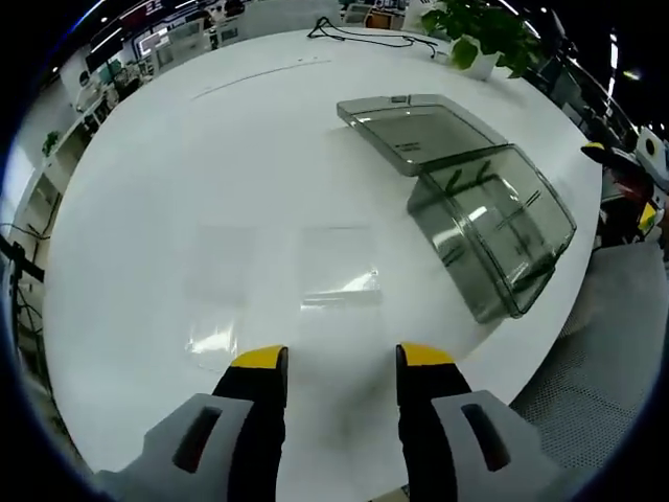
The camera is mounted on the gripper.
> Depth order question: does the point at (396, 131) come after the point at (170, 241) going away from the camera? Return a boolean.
true
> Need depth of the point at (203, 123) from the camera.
about 22.1 cm
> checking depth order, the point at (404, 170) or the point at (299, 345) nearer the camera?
the point at (299, 345)
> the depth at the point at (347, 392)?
about 11.3 cm
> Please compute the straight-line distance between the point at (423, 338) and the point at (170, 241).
about 21.0 cm
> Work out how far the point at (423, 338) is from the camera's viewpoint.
about 12.9 cm
